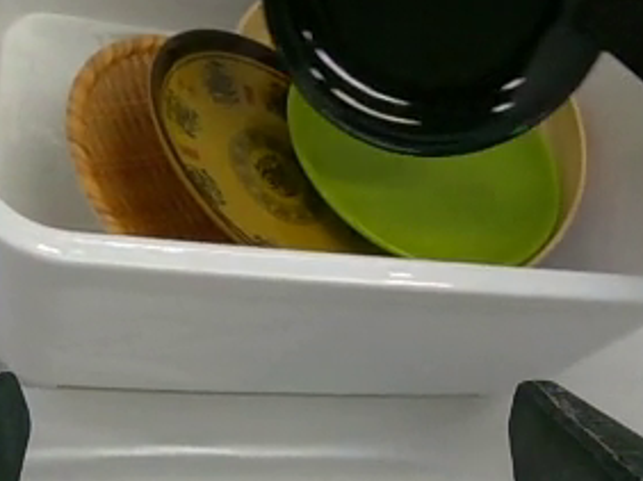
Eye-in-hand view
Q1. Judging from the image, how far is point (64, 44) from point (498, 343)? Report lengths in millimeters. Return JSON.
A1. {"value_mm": 294}

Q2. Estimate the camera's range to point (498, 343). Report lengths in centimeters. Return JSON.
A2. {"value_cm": 40.7}

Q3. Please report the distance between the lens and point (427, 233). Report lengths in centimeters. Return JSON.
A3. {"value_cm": 42.7}

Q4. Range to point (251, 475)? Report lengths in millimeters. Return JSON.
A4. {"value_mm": 435}

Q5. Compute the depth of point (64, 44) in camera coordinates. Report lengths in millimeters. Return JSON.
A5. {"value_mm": 510}

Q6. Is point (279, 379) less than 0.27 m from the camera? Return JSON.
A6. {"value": false}

